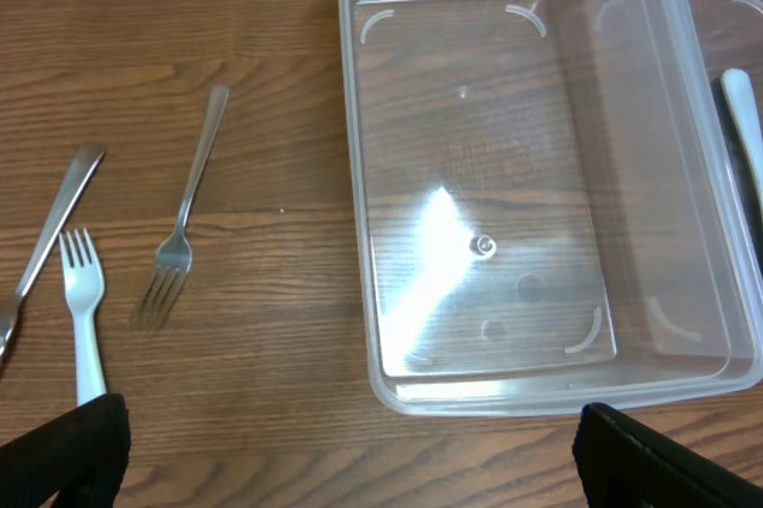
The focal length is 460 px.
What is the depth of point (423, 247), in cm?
31.6
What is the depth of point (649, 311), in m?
0.309
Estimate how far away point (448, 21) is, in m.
0.360
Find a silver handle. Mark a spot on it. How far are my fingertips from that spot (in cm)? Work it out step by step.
Where the fingertips would meet: at (349, 417), depth ≈ 9.5 cm
Silver handle: at (88, 157), depth ≈ 32.3 cm
Ahead = object depth - fingertip depth = 32.3 - 9.5 = 22.8 cm
Right of the fingertips ≈ -18.8 cm
Down from the fingertips ≈ -10.3 cm
Distance = √(ahead² + right² + down²) = √(22.8² + (-18.8)² + (-10.3)²) = 31.3 cm
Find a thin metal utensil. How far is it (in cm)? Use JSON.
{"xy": [160, 295], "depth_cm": 30.3}
